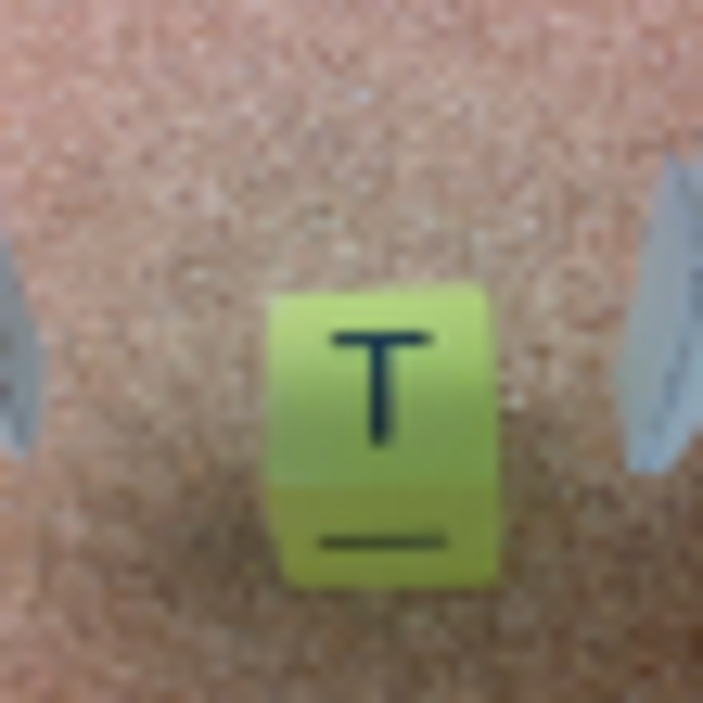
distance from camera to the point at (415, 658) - 20.9 centimeters
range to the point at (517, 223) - 25.8 centimeters
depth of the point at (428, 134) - 27.3 centimeters
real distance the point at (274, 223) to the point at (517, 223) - 4.7 centimeters
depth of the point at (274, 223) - 26.2 centimeters
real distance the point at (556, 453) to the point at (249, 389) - 5.5 centimeters
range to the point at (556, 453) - 22.9 centimeters
